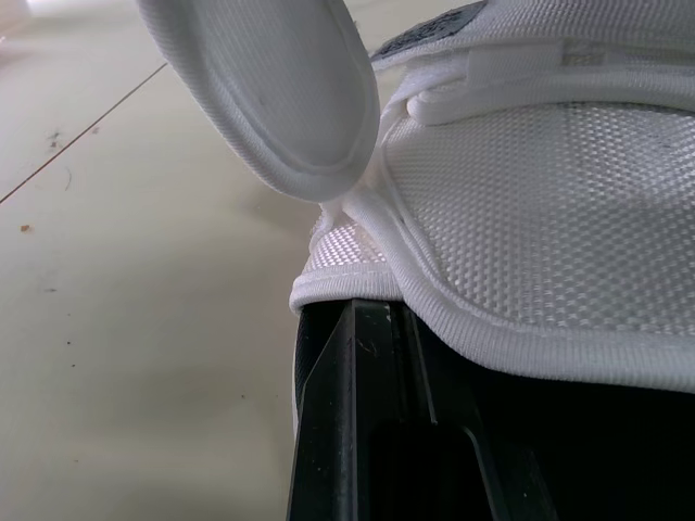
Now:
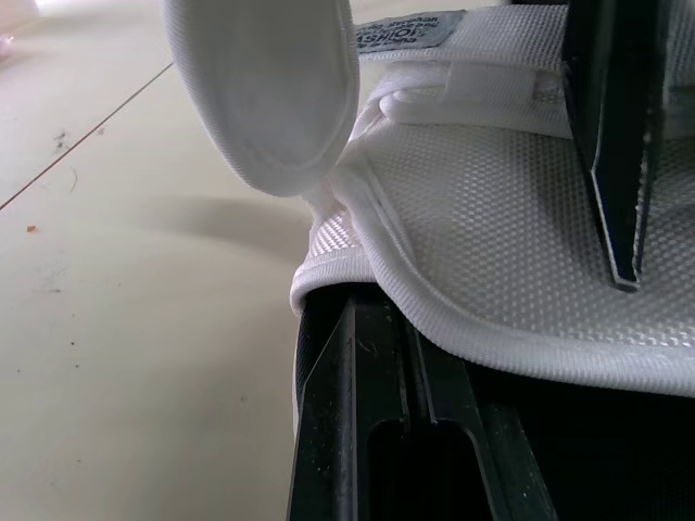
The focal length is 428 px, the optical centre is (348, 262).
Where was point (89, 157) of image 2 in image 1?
[84, 156]
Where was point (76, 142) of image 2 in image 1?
[70, 141]
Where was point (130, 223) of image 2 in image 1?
[127, 221]
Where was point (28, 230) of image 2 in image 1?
[22, 229]
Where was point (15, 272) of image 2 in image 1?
[9, 272]
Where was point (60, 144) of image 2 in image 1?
[53, 144]
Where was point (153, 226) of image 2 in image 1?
[150, 224]
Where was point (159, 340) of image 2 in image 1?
[158, 339]
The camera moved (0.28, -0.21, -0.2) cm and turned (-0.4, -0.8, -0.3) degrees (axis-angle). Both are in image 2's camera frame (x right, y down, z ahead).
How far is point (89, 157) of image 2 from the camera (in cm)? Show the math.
In image 1: (84, 156)
Lens distortion: small
With the camera's turn undone = (84, 156) rotated by (0.4, 0.8, 0.3) degrees = (92, 152)
Shift in y = 152 - 157 = -5 px, too small to triangulate
Depth by eye ≈ 22.0 cm
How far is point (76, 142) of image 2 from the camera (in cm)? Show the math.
In image 1: (70, 141)
Lens distortion: small
With the camera's turn undone = (70, 141) rotated by (0.4, 0.8, 0.3) degrees = (79, 137)
Shift in y = 137 - 142 = -5 px, too small to triangulate
Depth by eye ≈ 23.0 cm
